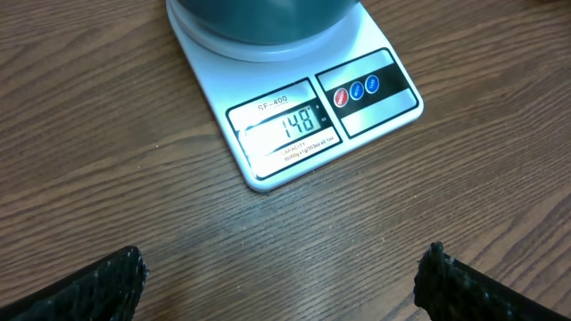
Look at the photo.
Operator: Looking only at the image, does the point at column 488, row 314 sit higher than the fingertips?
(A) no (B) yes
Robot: (A)
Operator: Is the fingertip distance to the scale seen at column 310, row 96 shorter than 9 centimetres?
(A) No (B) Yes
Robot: (A)
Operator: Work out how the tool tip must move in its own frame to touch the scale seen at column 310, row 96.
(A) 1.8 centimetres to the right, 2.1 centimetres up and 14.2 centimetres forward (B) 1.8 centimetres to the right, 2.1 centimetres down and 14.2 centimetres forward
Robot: (A)
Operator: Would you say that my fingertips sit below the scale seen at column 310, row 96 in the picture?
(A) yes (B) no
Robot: (A)
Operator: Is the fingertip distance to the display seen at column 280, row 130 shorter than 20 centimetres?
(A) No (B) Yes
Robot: (B)
